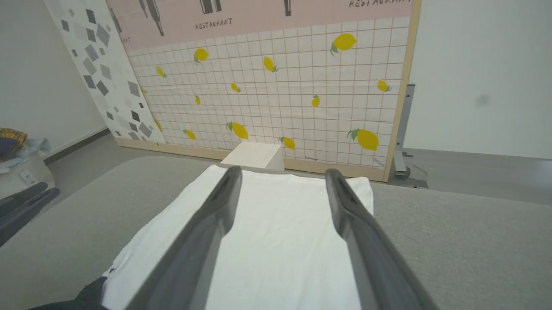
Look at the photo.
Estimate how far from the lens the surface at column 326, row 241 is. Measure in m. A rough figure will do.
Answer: 0.29 meters
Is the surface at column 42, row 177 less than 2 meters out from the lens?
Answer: yes
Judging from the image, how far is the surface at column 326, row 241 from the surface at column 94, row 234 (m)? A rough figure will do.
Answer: 0.39 meters
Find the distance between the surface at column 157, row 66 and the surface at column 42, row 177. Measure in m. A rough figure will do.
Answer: 1.05 meters
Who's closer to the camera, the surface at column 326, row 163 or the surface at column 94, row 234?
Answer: the surface at column 94, row 234
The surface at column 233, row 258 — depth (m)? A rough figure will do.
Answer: 0.29 meters
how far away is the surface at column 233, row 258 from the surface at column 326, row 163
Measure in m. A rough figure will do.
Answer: 0.74 meters
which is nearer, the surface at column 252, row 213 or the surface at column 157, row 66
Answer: the surface at column 252, row 213
